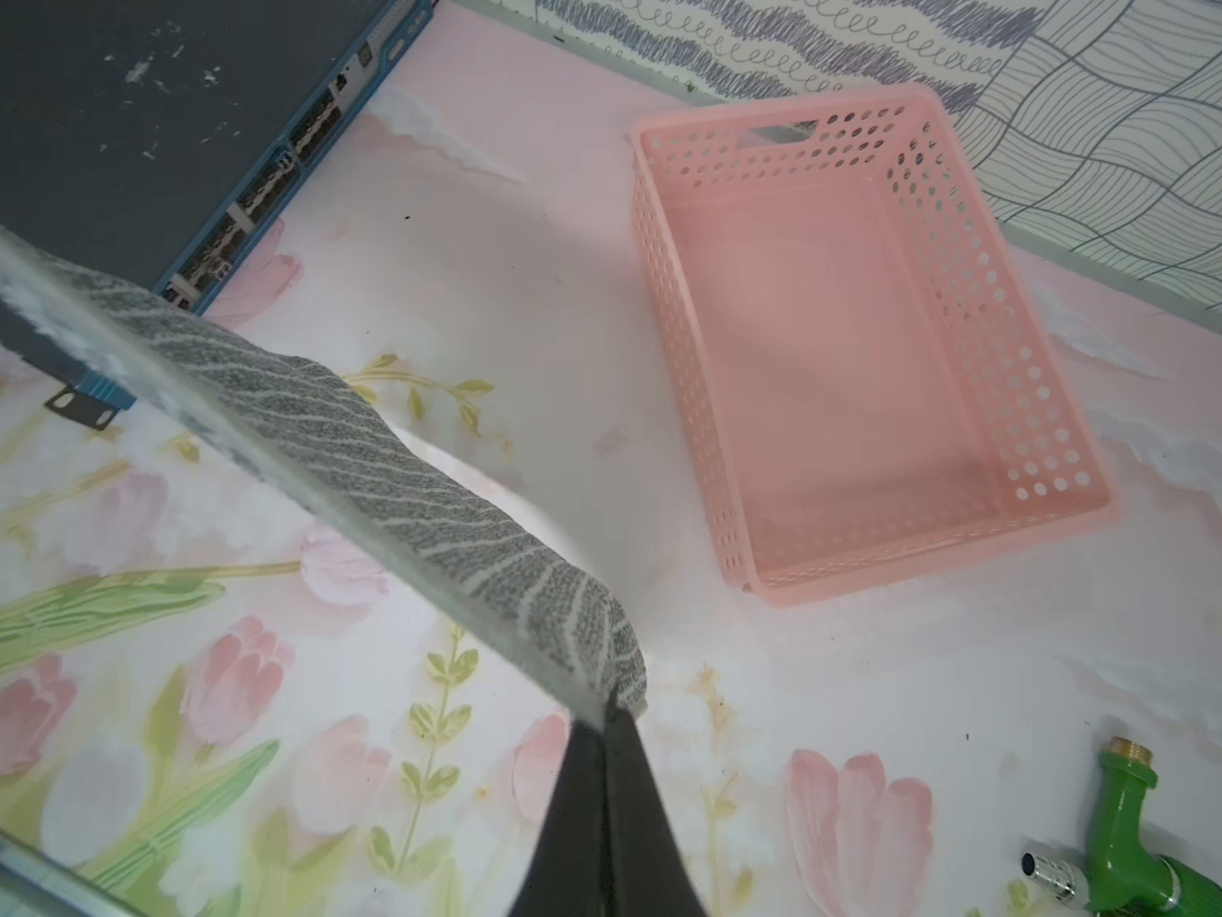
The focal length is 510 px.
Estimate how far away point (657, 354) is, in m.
0.44
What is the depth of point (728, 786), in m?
0.35
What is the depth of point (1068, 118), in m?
0.41
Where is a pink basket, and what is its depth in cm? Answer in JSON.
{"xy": [892, 444], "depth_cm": 41.7}
